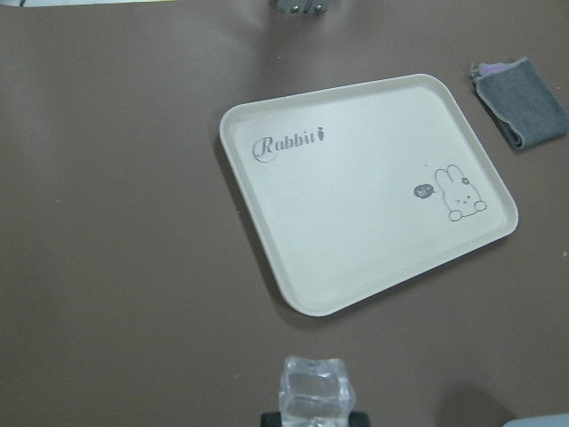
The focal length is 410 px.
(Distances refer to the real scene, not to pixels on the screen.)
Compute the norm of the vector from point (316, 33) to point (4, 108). Around 0.341 metres.
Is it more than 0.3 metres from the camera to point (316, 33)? yes
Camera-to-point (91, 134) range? Close to 0.366 metres.
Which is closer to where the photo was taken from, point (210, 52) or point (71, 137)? Point (71, 137).
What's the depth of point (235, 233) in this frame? It's 0.373 metres away.
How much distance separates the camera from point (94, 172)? It's roughly 0.355 metres from the lens.
